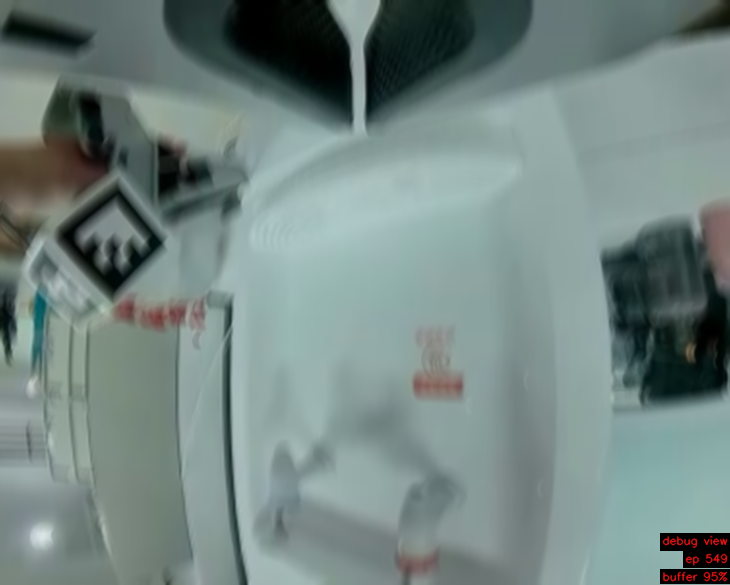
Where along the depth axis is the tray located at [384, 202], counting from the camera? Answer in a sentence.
The estimated depth of the tray located at [384, 202] from the camera is 185 mm.
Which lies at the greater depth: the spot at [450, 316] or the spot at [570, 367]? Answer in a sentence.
Between the spot at [450, 316] and the spot at [570, 367], the one lying at greater depth is the spot at [450, 316].
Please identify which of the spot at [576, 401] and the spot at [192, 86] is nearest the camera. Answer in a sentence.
In this photo, of the spot at [576, 401] and the spot at [192, 86], the one closer to the camera is the spot at [192, 86].
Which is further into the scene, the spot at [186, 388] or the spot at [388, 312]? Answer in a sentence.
Comparing the spot at [388, 312] and the spot at [186, 388], the more distant object is the spot at [186, 388].
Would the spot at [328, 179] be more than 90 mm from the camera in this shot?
yes
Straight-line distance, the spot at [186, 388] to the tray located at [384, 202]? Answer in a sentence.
The distance of the spot at [186, 388] from the tray located at [384, 202] is about 1487 mm.
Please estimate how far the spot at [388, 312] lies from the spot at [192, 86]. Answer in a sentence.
The vector from the spot at [388, 312] to the spot at [192, 86] has a length of 173 mm.
